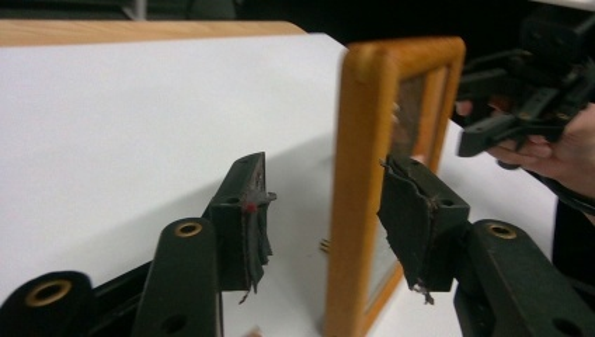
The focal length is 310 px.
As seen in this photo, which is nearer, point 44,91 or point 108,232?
point 108,232

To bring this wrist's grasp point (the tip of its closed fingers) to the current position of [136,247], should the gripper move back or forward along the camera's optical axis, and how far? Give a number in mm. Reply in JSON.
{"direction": "forward", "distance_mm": 76}

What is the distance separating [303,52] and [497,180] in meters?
0.360

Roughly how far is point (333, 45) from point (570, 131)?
430mm

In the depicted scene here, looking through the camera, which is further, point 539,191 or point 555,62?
point 539,191

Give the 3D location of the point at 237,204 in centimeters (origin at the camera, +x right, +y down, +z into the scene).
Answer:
(-1.5, 0.9, 7.5)

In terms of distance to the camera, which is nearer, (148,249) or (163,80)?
(148,249)

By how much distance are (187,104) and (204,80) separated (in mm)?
55

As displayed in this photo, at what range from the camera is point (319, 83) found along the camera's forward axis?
1.479 ft

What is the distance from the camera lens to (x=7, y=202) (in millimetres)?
181

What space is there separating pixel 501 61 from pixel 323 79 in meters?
0.245

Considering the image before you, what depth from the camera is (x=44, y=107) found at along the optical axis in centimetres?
24.1

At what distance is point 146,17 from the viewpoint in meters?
1.701

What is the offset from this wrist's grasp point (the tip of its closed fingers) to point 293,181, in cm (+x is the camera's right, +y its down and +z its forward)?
(-1.3, 0.5, 16.9)

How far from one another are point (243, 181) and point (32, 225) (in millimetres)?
169

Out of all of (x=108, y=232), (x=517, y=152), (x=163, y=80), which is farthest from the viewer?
(x=163, y=80)

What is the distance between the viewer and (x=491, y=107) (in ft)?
0.930

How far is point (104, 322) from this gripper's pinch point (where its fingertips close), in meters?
0.076

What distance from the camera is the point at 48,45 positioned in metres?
0.321

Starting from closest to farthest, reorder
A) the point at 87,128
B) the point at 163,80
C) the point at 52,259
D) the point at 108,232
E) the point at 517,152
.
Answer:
the point at 52,259
the point at 108,232
the point at 87,128
the point at 517,152
the point at 163,80

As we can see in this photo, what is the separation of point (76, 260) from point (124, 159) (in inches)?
3.34

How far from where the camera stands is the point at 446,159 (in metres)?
0.427

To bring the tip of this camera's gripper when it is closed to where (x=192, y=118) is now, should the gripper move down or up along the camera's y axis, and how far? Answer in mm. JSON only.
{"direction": "up", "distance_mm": 56}

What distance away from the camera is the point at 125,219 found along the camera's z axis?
0.200 m

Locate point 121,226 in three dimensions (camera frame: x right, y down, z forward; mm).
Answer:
(-114, 37, 195)

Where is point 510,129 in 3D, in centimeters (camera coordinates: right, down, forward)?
(15.7, -2.9, 22.4)

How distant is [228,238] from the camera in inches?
2.95
